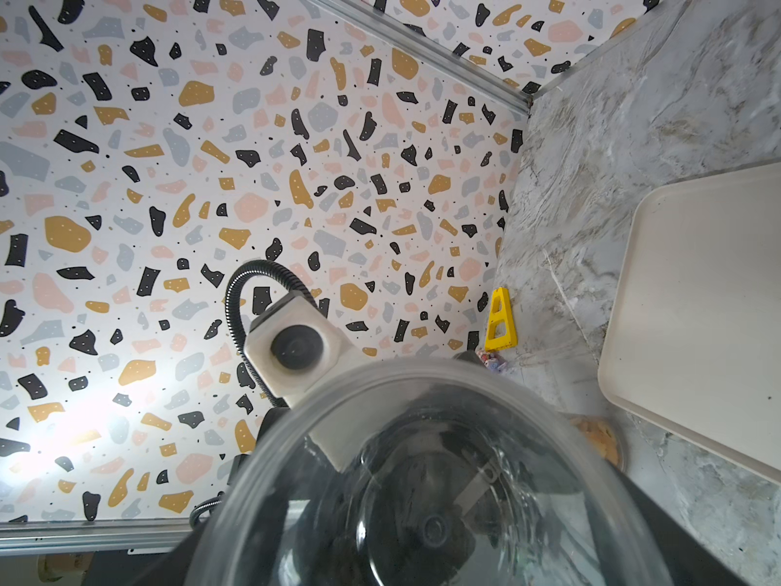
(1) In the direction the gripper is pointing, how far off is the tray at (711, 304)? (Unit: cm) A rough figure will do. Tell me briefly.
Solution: 25 cm.
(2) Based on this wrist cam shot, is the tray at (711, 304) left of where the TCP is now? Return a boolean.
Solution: false
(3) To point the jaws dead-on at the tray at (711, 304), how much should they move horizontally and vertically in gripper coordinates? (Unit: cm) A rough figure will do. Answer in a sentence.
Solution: Shift 29 cm right and 8 cm down.
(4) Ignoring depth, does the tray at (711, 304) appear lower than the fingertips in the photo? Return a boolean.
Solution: False.
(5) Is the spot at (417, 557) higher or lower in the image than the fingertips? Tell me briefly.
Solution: In the image, the spot at (417, 557) appears lower than the fingertips.
